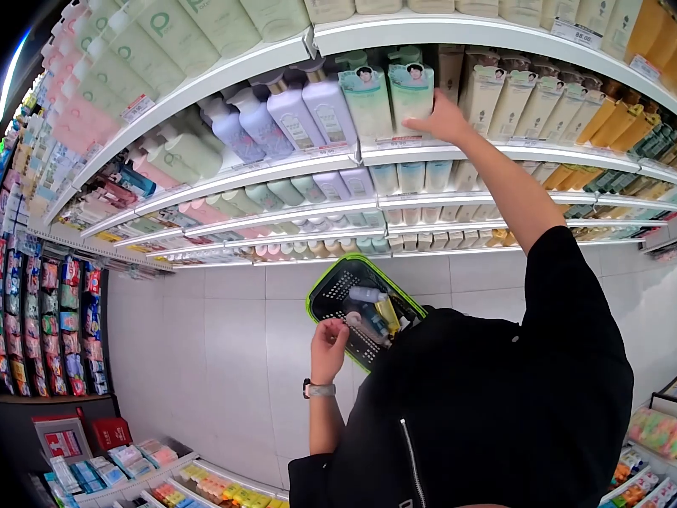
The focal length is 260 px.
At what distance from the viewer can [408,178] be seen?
73.1 cm

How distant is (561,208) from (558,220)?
0.717 meters

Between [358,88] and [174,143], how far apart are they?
0.460m

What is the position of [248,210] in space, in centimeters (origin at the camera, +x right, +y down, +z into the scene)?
(-32.5, -15.6, 88.5)

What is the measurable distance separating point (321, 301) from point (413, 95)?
0.988 meters

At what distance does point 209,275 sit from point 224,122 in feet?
4.884

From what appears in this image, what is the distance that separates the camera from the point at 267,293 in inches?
64.23

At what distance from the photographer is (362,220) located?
1081 millimetres

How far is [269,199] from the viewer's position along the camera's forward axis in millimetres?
834

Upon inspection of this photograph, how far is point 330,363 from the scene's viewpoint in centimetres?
49.1

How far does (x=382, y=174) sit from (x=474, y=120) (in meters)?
0.322

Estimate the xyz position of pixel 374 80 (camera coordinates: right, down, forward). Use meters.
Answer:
(0.054, -0.292, 0.363)

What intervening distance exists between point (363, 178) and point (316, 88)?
35.2cm

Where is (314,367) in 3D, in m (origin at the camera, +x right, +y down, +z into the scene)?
(-0.052, 0.233, 0.499)

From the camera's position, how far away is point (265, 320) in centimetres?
159.6

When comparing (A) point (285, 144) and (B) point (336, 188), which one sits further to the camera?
(B) point (336, 188)

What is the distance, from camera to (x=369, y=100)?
0.418 meters

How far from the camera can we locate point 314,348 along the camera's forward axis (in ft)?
1.687

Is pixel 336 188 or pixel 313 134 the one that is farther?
pixel 336 188

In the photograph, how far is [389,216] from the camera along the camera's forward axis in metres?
1.058
